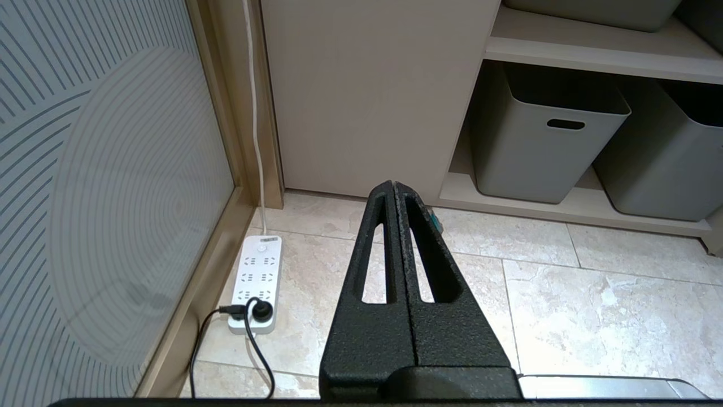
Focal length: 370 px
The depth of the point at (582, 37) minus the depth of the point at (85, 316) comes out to 303 millimeters.
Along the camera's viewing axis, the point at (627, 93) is 935 millimeters out.
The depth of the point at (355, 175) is 908 millimeters.
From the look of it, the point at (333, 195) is 985 millimeters from the camera.
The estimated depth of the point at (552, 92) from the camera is 986 millimeters.
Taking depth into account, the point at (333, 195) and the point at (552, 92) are 654 millimeters apart.
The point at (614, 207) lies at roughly 963 millimeters from the camera.
